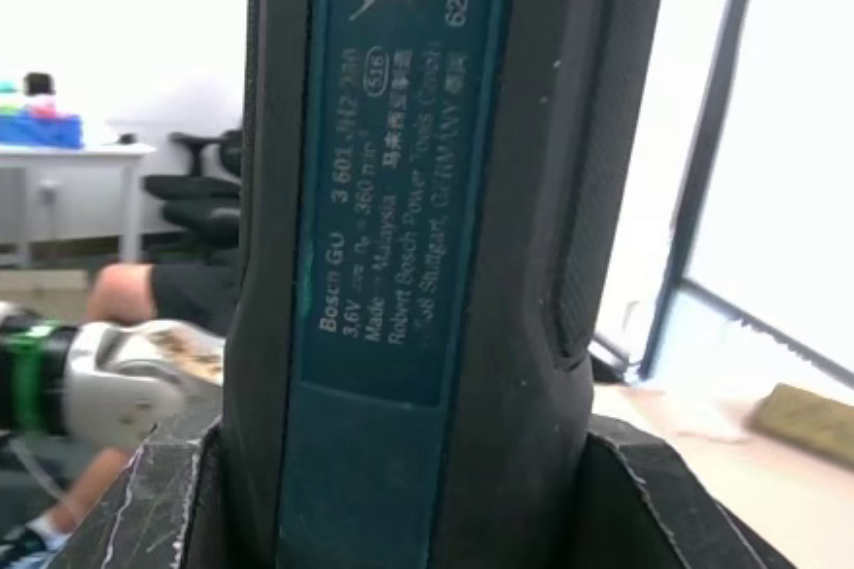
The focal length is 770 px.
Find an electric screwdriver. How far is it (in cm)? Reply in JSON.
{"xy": [455, 28], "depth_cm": 5.9}
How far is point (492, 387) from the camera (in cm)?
6.6
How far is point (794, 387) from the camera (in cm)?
67.4
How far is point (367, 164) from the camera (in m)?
0.062
